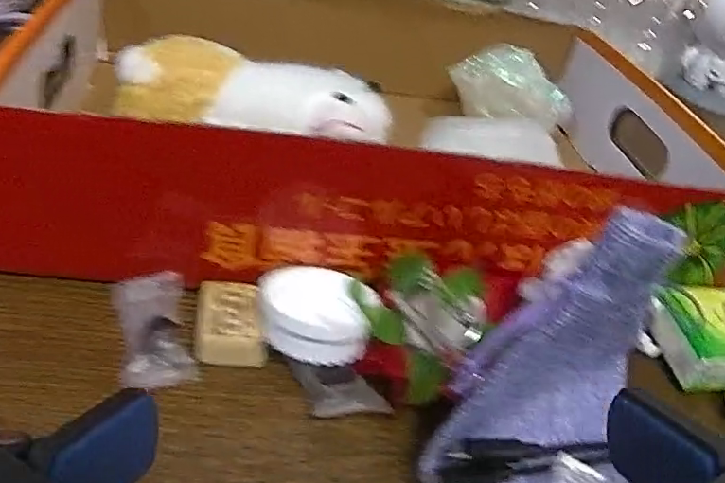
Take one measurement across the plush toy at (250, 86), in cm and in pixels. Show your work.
Actual size ≈ 11.7 cm
Edge pixels: (116, 72), (382, 100)
Size in pixels = √((382 − 116)² + (100 − 72)²) = 267 px
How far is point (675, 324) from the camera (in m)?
0.28
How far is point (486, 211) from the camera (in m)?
0.26
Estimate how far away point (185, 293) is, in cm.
25.7
